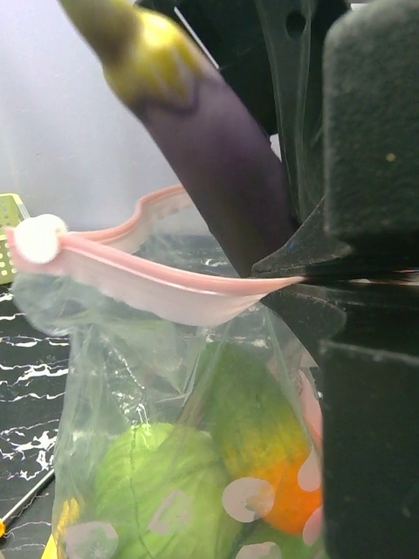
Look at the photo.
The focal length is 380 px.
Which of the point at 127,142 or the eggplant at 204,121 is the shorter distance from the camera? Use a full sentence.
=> Of the point at 127,142 and the eggplant at 204,121, nearest the camera position is the eggplant at 204,121.
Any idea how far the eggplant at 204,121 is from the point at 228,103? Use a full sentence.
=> The distance from the eggplant at 204,121 to the point at 228,103 is 12 millimetres.
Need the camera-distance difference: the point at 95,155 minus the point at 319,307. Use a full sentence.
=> Subtracting the depth of the point at 319,307 from that of the point at 95,155 gives 689 millimetres.
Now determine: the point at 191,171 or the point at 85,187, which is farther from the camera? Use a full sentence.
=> Of the point at 191,171 and the point at 85,187, the more distant from the viewpoint is the point at 85,187.
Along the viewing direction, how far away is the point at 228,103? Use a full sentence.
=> In camera coordinates, the point at 228,103 has a depth of 128 millimetres.
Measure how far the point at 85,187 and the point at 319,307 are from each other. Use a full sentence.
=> A straight line from the point at 85,187 to the point at 319,307 would be 802 millimetres long.
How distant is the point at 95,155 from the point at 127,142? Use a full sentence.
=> The segment joining the point at 127,142 and the point at 95,155 has a length of 70 millimetres.
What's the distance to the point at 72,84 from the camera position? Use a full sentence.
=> Measured from the camera, the point at 72,84 is 702 millimetres away.
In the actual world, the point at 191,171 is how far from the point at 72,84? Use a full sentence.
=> The point at 191,171 and the point at 72,84 sit about 700 millimetres from each other.
